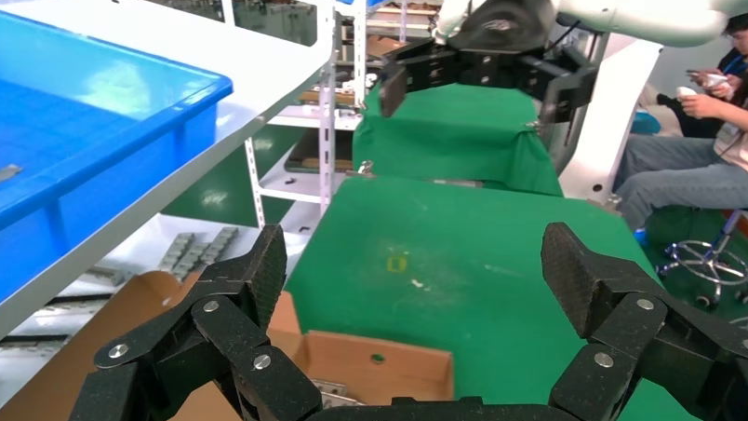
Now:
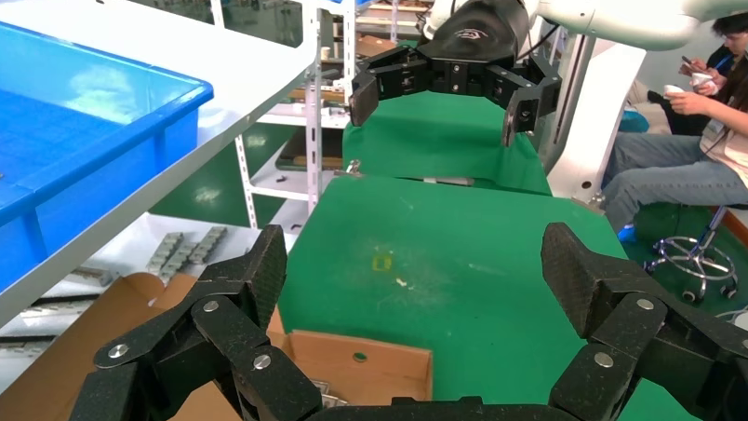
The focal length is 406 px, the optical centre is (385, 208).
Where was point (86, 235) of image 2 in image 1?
[107, 229]
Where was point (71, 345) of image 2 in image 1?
[82, 344]
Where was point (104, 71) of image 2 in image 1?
[122, 66]
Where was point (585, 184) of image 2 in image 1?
[596, 187]
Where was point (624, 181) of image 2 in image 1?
[637, 183]
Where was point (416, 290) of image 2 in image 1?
[432, 291]
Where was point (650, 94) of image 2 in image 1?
[660, 97]
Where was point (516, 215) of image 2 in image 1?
[532, 216]
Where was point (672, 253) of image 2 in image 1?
[684, 258]
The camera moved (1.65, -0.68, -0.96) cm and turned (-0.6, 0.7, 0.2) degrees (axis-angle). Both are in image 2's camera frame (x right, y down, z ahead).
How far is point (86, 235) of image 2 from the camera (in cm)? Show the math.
Same point in image 1: (107, 229)
Lens distortion: small
Without the rotation = (107, 229) rotated by (0.6, -0.7, -0.2) degrees = (100, 226)
Parallax in x = 100 − 86 = 14 px
Pixels from centre = 100 − 385 = -285 px
Depth = (focal length × move right − pixels from centre × move ahead) / parallax = (406 × 1.65 − (-285) × (-0.96)) / 14 = (669.9 − 273.6) / 14 = 396.3 / 14 = 28.3 cm
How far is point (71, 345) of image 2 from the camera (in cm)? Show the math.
Same point in image 1: (82, 344)
Lens distortion: small
Without the rotation = (82, 344) rotated by (0.6, -0.7, -0.2) degrees = (76, 342)
Parallax in x = 76 − 71 = 5 px, too small to triangulate
Depth ≈ 43.4 cm
